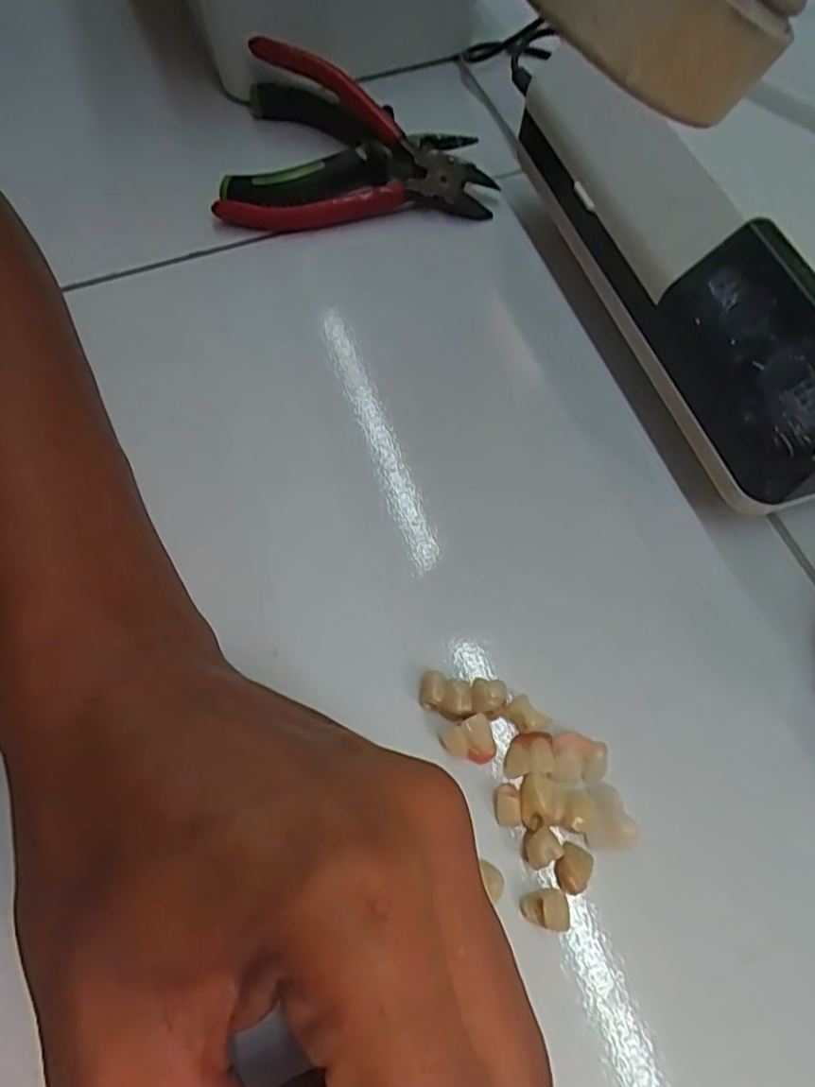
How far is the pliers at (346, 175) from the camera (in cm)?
28.5
